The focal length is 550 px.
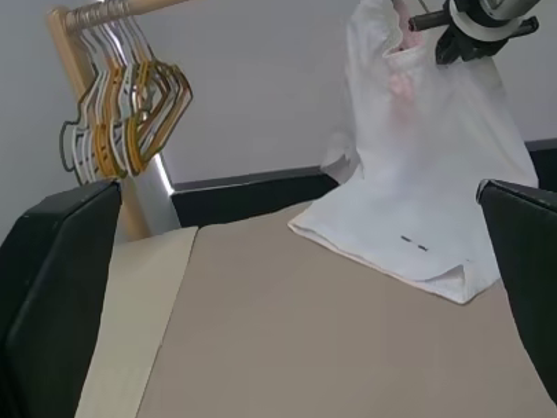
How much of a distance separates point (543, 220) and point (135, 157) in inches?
22.34

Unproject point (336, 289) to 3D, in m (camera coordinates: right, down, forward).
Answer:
(0.055, 0.077, 0.534)

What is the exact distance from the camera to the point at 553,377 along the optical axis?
86 mm

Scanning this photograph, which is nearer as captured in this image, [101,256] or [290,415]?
[101,256]

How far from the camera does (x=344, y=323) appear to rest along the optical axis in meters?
0.484

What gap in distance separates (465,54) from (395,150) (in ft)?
0.573

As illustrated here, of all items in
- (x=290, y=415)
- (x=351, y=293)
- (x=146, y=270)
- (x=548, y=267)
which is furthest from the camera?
(x=146, y=270)

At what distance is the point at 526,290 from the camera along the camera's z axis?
0.093 meters

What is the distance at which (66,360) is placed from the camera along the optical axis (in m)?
0.075

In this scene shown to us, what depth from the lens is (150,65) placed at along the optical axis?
72.0 cm

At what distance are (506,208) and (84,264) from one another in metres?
0.074

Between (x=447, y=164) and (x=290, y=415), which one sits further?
(x=447, y=164)

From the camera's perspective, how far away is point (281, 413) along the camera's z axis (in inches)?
16.17

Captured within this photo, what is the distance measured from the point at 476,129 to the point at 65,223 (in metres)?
0.603

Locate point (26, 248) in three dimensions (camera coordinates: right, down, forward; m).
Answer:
(-0.034, 0.005, 0.072)

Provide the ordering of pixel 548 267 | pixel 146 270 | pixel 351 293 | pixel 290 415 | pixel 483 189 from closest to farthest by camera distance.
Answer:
pixel 548 267, pixel 483 189, pixel 290 415, pixel 351 293, pixel 146 270

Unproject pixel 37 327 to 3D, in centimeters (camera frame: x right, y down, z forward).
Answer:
(-3.0, 1.5, 6.6)

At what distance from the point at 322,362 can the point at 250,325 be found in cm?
9.7

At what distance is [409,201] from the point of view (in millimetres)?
640

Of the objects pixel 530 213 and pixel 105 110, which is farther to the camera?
pixel 105 110

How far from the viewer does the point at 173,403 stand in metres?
0.451

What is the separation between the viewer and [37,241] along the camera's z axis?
72mm

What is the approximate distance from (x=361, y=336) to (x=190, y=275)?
0.244m
